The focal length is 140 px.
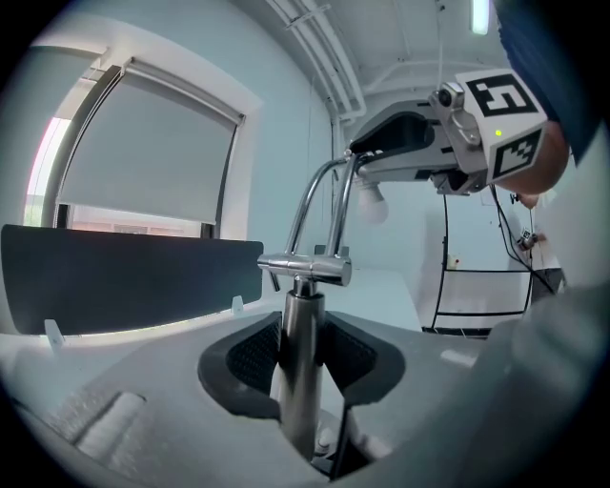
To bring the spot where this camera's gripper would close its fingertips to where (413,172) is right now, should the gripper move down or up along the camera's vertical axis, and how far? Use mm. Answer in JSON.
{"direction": "up", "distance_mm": 122}

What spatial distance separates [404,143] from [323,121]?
5.689 feet

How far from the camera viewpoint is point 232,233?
2.066 ft

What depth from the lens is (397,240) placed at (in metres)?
1.473

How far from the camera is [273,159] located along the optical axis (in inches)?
27.82

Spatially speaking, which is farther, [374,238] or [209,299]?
[374,238]

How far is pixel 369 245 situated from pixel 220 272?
1583 mm

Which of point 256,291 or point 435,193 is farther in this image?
point 435,193

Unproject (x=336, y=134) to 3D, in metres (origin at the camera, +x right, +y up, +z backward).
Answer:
(0.406, 1.346, -1.522)

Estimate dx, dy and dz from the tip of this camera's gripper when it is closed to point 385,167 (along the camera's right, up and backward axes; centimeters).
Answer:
(7.1, 12.7, -1.0)

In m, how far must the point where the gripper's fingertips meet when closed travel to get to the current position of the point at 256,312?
0.464

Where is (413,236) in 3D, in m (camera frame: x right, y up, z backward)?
(1.229, 0.067, -1.399)

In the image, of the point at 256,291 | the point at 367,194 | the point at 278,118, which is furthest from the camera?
the point at 278,118

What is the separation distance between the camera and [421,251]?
134.9 cm

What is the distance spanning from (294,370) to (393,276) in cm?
133.9

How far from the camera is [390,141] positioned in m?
0.143

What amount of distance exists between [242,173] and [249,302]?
0.574 metres

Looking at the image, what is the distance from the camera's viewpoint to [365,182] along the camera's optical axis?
14.4cm

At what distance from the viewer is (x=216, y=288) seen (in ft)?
1.311

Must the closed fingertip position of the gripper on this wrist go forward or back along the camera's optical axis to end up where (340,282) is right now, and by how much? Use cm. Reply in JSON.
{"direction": "back", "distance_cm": 3.3}

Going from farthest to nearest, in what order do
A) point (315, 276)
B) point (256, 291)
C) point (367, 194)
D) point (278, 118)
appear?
1. point (278, 118)
2. point (256, 291)
3. point (367, 194)
4. point (315, 276)

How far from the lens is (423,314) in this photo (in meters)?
1.279

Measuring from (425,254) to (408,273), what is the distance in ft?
0.931

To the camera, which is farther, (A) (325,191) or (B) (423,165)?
(A) (325,191)

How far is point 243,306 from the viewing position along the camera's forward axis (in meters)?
0.515

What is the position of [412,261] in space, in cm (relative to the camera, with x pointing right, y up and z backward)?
(121.6, -21.3, -139.4)

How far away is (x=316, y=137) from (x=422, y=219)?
1436mm
